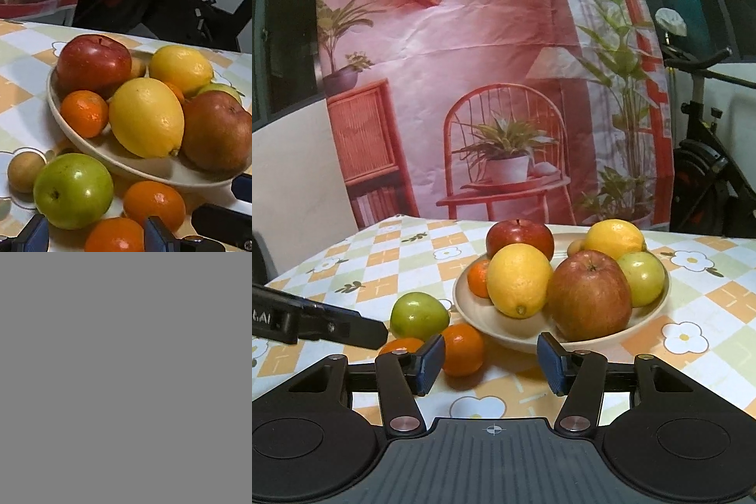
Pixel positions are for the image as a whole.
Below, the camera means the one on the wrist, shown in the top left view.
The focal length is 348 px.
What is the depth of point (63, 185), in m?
0.188
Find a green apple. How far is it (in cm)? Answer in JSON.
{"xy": [73, 196], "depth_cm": 18.6}
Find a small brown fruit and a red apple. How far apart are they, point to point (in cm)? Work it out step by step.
Small brown fruit: at (26, 173), depth: about 21.1 cm
Red apple: at (94, 63), depth: about 26.9 cm
Gap across the image: about 9.1 cm
Depth gap = 26.9 - 21.1 = 5.8 cm
Straight-line distance = sqrt(gap across the image^2 + depth gap^2) = sqrt(9.1^2 + 5.8^2) = 10.8 cm
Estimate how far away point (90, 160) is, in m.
0.201
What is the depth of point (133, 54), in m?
0.366
